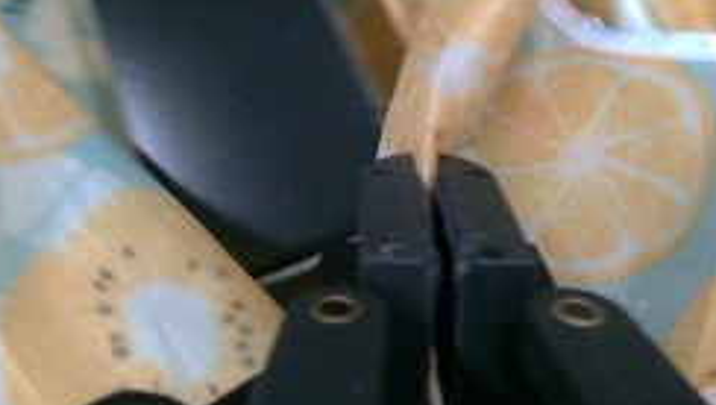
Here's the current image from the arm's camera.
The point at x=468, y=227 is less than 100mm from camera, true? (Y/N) Y.
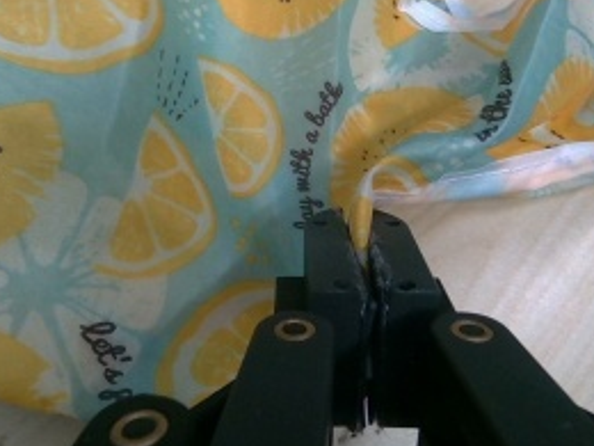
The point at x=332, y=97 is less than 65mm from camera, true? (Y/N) N.
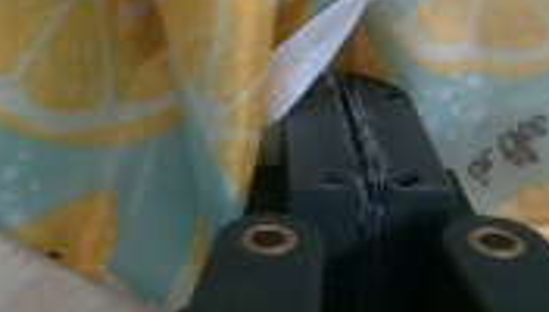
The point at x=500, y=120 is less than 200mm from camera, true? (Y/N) Y.
